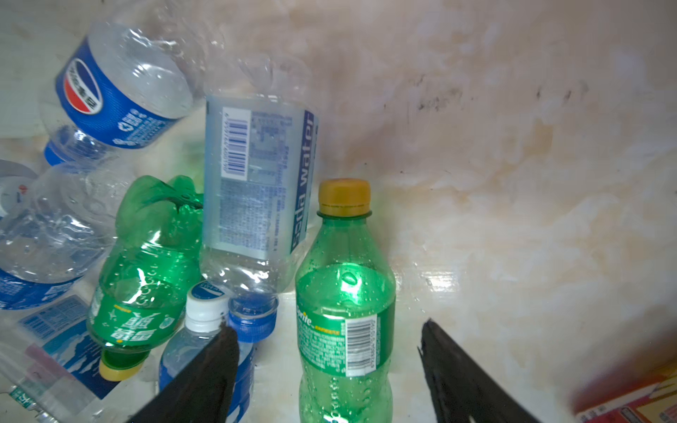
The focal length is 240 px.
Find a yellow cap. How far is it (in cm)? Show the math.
Location: (344, 194)
Opposite edges: (318, 197), (370, 197)
Span in pixels = 370 - 318 = 52 px
True span: about 2.9 cm
Distance = focal length * true span / span in pixels = 240 * 2.9 / 52 = 13.4 cm
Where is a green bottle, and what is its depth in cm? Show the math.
Location: (344, 275)
Opposite edges: (296, 301), (394, 301)
Span in pixels = 394 - 296 = 98 px
True span: about 5.6 cm
Distance = focal length * true span / span in pixels = 240 * 5.6 / 98 = 13.7 cm
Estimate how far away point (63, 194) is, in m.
0.16
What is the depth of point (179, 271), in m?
0.16
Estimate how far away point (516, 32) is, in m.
0.14
